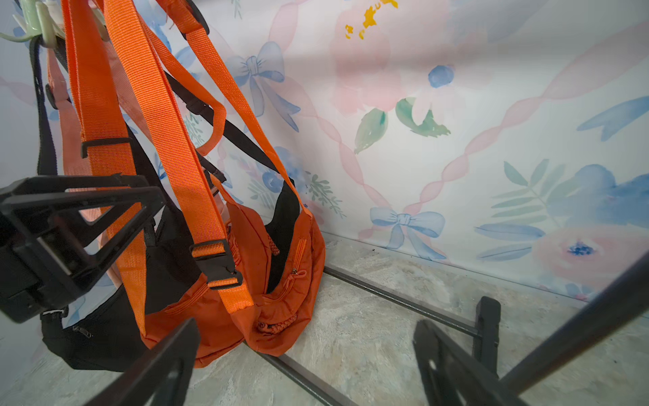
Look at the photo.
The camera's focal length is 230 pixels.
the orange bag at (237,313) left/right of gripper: left
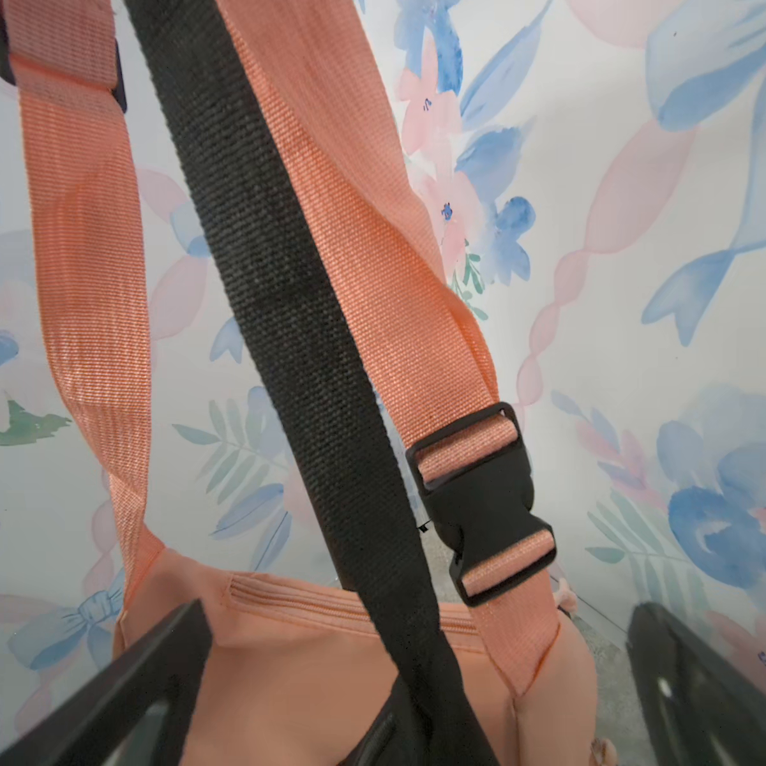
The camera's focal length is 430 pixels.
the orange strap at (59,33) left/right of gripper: left
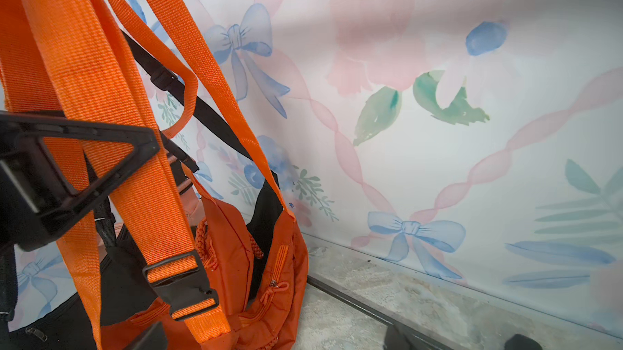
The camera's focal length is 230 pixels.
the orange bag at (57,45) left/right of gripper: left
